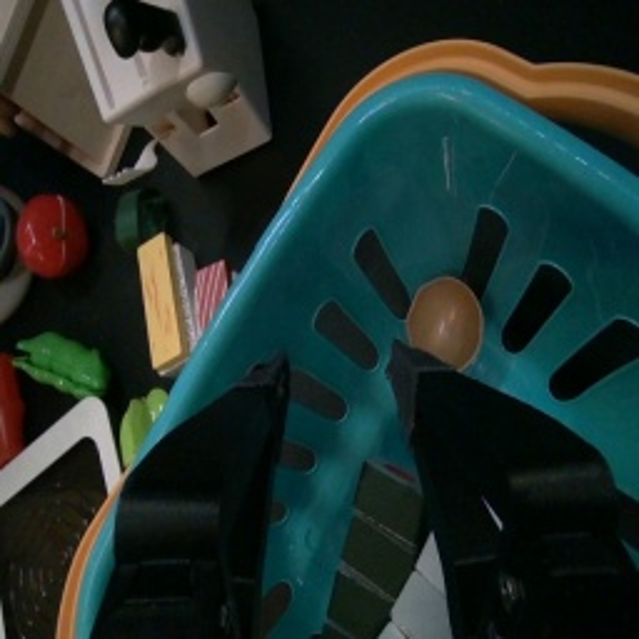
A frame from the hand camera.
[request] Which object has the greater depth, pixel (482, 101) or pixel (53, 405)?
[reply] Pixel (53, 405).
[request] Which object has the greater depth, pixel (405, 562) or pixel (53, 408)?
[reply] Pixel (53, 408).
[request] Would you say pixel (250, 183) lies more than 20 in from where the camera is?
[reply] No.
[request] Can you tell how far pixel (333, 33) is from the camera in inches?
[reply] Approx. 10.3 in.
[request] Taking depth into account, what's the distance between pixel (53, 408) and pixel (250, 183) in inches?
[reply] Approx. 7.7 in.
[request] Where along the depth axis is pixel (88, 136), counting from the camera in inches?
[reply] Approx. 11.2 in.
